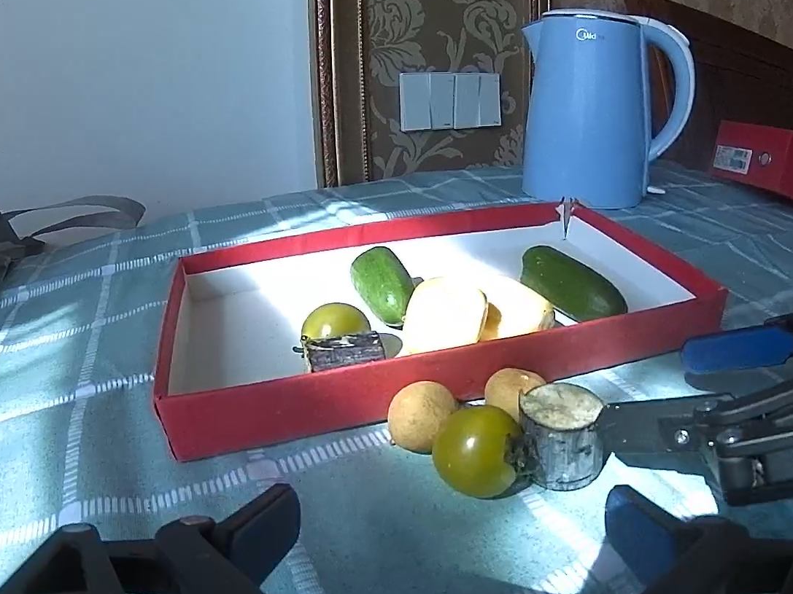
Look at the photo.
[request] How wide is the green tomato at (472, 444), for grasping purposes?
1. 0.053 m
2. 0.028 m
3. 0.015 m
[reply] 2
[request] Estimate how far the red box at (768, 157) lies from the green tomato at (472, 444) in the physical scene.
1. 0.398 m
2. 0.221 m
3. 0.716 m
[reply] 3
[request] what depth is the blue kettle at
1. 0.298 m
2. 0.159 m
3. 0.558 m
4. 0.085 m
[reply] 3
